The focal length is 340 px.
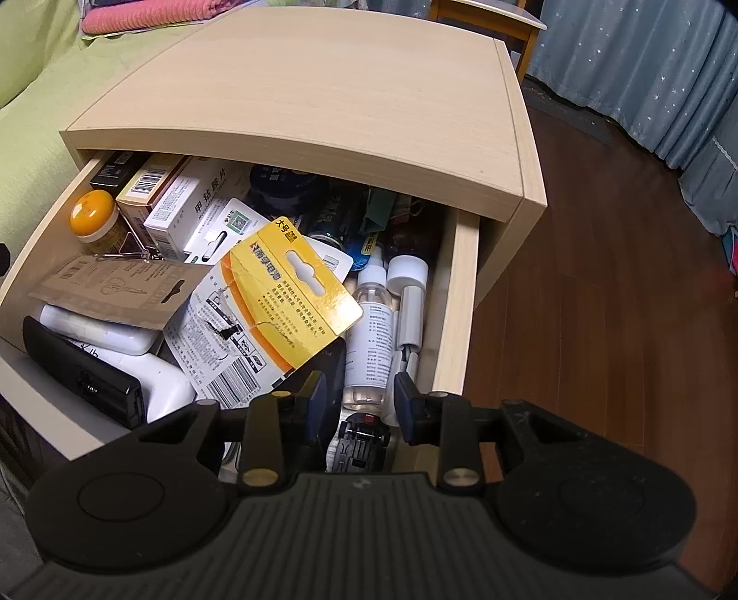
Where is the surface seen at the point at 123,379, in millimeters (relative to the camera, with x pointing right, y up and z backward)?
(-139, -52, -156)

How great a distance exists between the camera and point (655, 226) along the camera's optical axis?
0.909 meters

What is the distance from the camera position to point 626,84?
107.2 cm

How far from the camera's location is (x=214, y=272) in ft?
0.621

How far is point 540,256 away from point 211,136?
2.567 feet

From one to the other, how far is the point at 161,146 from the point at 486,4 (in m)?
1.054

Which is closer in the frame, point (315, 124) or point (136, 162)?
point (315, 124)

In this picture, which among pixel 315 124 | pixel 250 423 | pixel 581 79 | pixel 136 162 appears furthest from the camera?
pixel 581 79

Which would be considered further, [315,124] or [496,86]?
[496,86]

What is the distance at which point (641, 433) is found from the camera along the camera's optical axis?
0.545 metres

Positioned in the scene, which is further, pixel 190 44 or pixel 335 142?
pixel 190 44

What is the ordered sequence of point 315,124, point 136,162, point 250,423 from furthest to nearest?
1. point 136,162
2. point 315,124
3. point 250,423

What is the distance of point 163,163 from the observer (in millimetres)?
232

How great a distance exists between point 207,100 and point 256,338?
0.171 metres

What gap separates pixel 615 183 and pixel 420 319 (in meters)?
1.253

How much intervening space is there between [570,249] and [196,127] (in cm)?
88.9

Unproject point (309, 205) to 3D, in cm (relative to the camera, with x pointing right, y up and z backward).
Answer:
(-4.4, 6.4, -26.0)

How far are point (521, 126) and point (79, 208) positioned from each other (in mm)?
346

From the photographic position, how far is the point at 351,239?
259 millimetres

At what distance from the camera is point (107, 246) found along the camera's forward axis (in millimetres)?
225

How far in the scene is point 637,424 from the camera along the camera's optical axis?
55.6 centimetres

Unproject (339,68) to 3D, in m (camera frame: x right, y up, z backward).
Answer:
(-0.021, 0.174, -0.231)

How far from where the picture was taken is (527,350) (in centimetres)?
63.9
